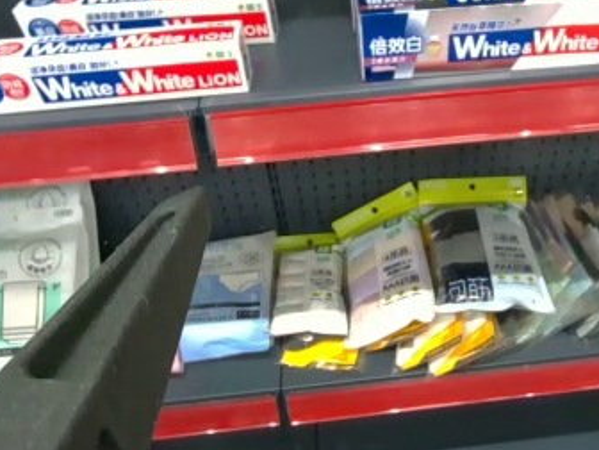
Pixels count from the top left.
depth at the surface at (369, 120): 456 mm
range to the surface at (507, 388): 707 mm
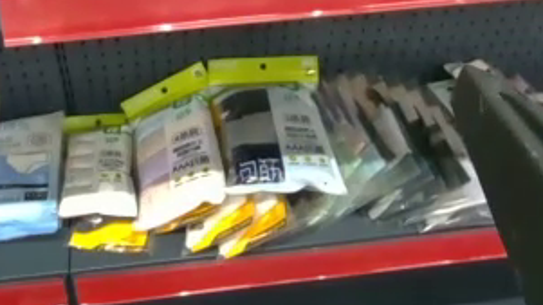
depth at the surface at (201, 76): 831 mm
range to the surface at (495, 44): 983 mm
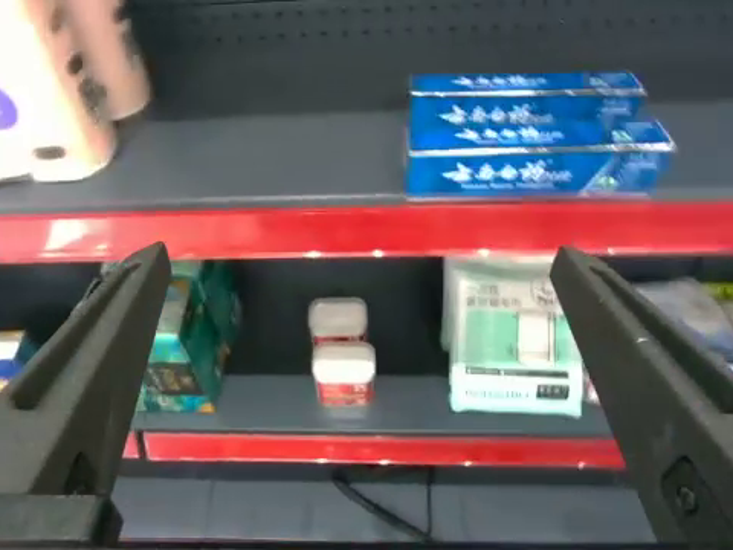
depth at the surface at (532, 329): 698 mm
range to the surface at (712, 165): 403 mm
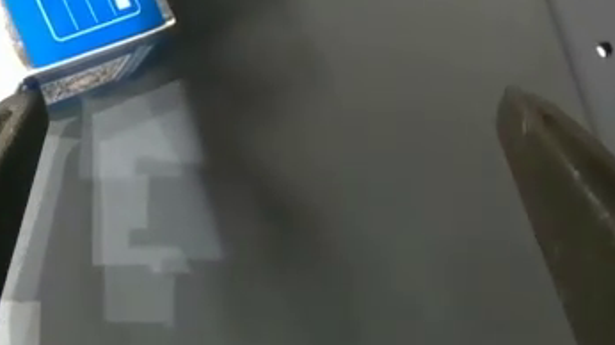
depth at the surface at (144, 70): 172 mm
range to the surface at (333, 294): 197 mm
